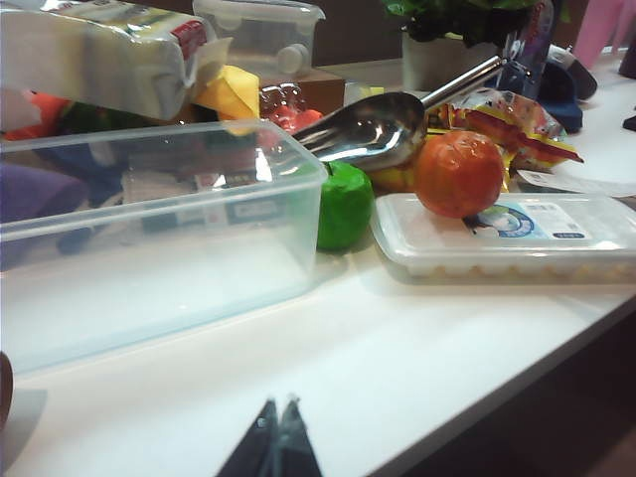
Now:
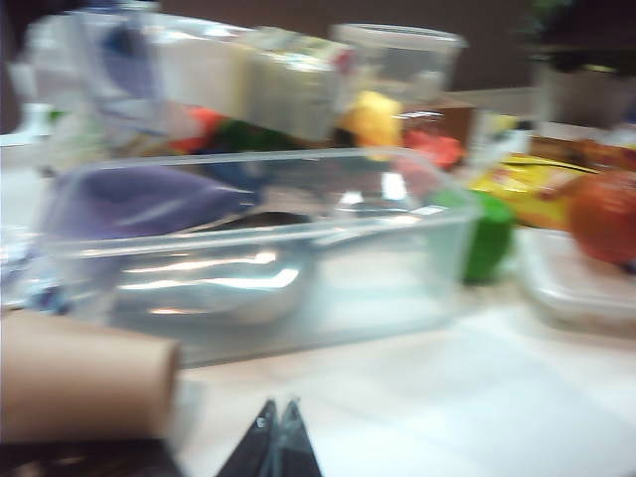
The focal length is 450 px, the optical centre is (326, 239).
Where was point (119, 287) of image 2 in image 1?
out of view
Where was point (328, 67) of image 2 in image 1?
[168, 37]
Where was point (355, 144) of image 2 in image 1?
[216, 120]
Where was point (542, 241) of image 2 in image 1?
[397, 205]
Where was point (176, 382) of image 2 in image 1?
[13, 390]
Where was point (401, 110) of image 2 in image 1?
[262, 84]
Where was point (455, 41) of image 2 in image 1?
[314, 11]
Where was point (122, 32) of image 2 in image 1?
out of view
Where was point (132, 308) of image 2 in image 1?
out of view
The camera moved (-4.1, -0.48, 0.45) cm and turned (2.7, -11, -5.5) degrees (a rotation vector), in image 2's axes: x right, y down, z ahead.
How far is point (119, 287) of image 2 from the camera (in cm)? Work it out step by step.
Match in image 1: out of view, so can't triangulate
Estimated depth ≈ 27.0 cm
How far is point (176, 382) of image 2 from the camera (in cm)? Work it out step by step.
Match in image 1: (13, 390)
Lens distortion: small
Corrected for the turn = (13, 390) rotated by (-2.7, 11, 5.5) degrees = (112, 372)
Shift in x = 112 − 176 = -64 px
Pixels from centre = 112 − 326 = -214 px
Depth = (focal length × move right − pixels from centre × move ahead) ÷ shift = (450 × (-4.1) − (-214) × 0.45) ÷ (-64) = (-1845 − (-96.3)) ÷ (-64) = -1748.7 ÷ (-64) = 27.3 cm
